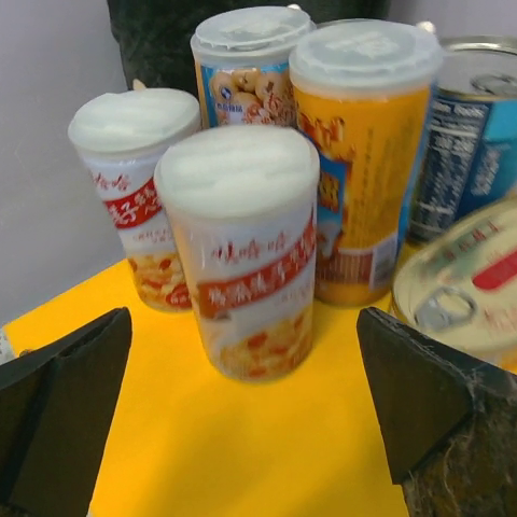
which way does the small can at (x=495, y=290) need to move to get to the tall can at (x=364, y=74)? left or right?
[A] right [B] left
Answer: B
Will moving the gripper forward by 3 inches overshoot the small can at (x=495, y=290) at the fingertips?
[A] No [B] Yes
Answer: B
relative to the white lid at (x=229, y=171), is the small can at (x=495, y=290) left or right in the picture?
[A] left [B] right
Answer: B
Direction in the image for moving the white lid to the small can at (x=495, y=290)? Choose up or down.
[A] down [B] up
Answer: A
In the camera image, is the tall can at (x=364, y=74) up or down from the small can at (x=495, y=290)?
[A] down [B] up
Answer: B
